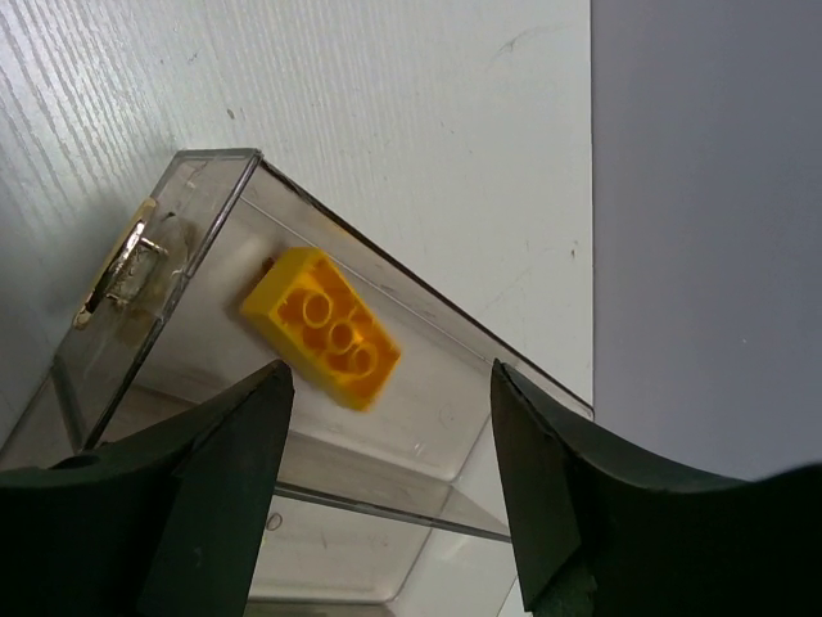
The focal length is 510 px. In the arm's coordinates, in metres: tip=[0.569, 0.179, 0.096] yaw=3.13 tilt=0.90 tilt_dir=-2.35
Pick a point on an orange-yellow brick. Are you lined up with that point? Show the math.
Orange-yellow brick: pixel (321, 330)
Where the gripper would land if it went straight down: (314, 335)
Offset right in the image: about 0.002 m
Offset up in the image: about 0.001 m
Image right, in the arm's axes = (cos(yaw), sin(yaw)) = (cos(3.13), sin(3.13)) = (-1.000, 0.012)
Image up, in the arm's axes = (-sin(yaw), cos(yaw)) = (-0.012, -1.000)
Move = offset right * image right + offset up * image up = 0.002 * (-1.000, 0.012) + 0.001 * (-0.012, -1.000) = (-0.002, -0.001) m
New position = tip + move = (0.569, 0.179) + (-0.002, -0.001) = (0.567, 0.178) m
Length of the move = sqrt((-0.002)^2 + (-0.001)^2) = 0.002 m
Lined up (within 0.02 m)? 0.002 < 0.02, so yes
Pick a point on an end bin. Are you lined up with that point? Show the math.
End bin: pixel (206, 212)
Where the gripper would land if it went straight down: (314, 335)
Offset right in the image: about -0.045 m
Offset up in the image: about 0.047 m
Image right, in the arm's axes = (cos(yaw), sin(yaw)) = (cos(3.13), sin(3.13)) = (-1.000, 0.012)
Image up, in the arm's axes = (-sin(yaw), cos(yaw)) = (-0.012, -1.000)
Move = offset right * image right + offset up * image up = -0.045 * (-1.000, 0.012) + 0.047 * (-0.012, -1.000) = (0.044, -0.048) m
New position = tip + move = (0.569, 0.179) + (0.044, -0.048) = (0.613, 0.131) m
Length of the move = sqrt(0.044^2 + (-0.048)^2) = 0.065 m
Lined up (within 0.02 m)? 0.065 >= 0.02, so no
